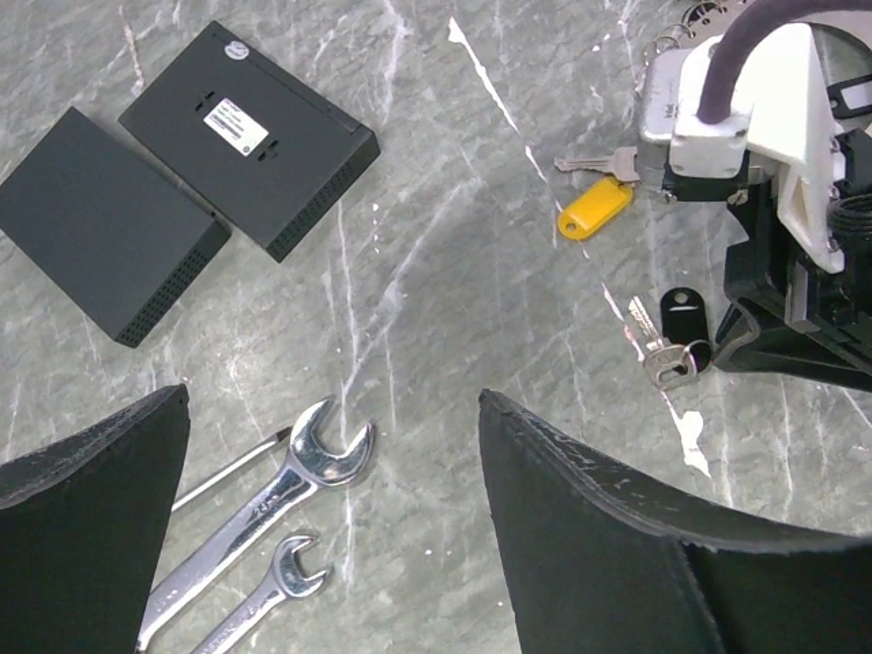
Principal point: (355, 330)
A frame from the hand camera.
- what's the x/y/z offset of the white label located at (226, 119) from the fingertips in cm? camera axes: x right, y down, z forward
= -7.9, -15.8, 24.1
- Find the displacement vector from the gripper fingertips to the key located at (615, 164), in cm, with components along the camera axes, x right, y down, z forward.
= 16.1, -11.7, 19.9
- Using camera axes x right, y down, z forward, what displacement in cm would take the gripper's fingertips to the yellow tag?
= 15.1, -9.3, 19.2
